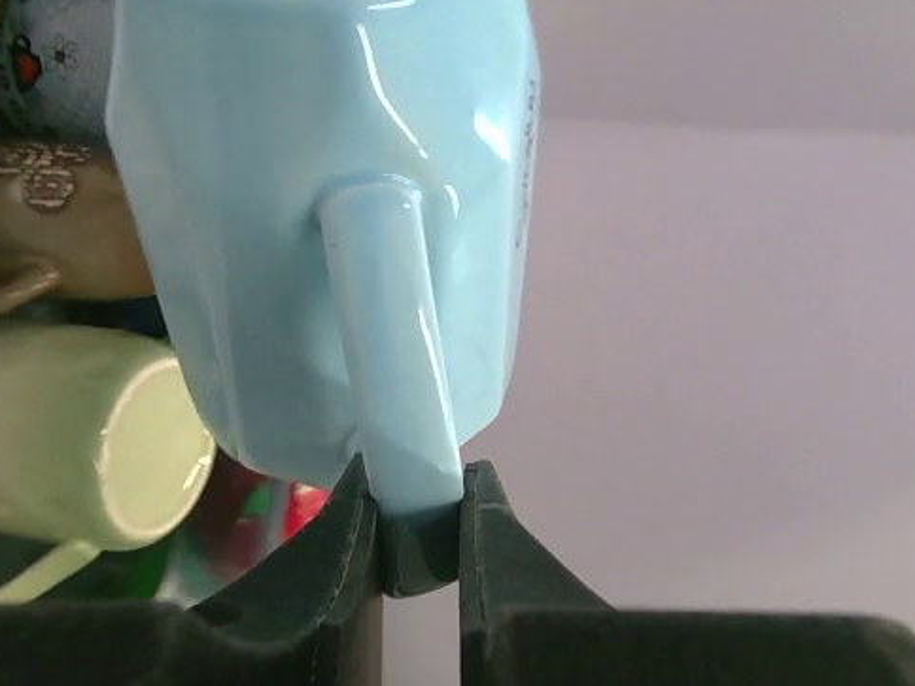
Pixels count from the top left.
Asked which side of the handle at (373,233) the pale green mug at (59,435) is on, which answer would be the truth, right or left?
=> left
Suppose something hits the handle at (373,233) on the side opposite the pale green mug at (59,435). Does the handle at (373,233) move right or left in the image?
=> left
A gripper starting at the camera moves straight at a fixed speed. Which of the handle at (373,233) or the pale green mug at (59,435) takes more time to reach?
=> the pale green mug
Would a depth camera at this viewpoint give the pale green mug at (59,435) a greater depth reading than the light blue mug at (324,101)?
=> yes
